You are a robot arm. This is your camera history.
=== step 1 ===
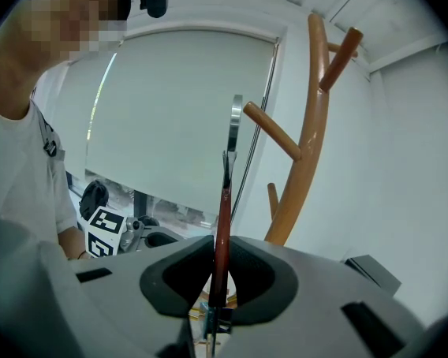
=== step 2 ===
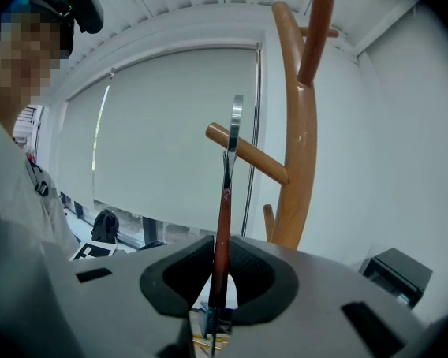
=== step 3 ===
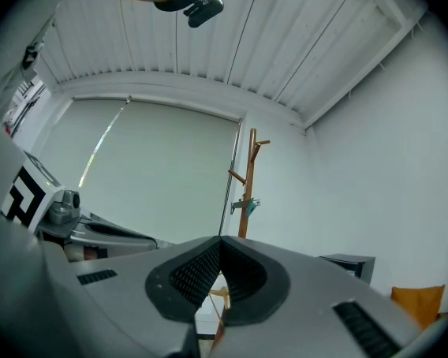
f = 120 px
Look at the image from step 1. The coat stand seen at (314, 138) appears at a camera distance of 126 millimeters.
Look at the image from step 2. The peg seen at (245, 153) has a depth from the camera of 108 millimeters.
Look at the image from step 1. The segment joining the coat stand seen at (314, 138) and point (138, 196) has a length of 1330 millimeters.
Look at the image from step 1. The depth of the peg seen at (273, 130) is 133 millimeters.
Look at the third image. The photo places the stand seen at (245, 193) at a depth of 509 millimeters.
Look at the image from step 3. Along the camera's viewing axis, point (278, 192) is 1166 millimeters out.
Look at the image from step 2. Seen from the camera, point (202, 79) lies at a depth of 815 millimeters.
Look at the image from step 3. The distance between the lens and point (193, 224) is 1095 millimeters.
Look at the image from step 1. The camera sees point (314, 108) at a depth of 122 millimeters.
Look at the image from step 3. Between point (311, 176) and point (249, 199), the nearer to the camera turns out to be point (249, 199).
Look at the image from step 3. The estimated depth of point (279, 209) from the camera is 1109 millimeters.
